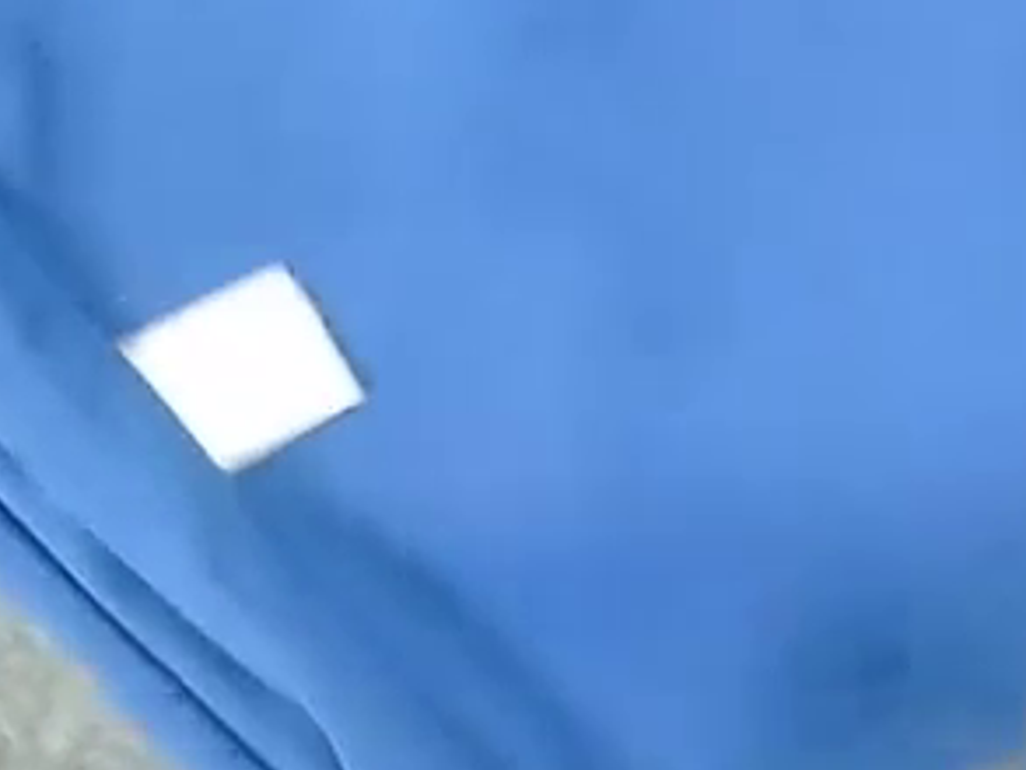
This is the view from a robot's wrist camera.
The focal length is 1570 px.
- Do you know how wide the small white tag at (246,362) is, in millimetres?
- 18 mm
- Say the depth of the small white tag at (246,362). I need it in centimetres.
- 16.2 cm
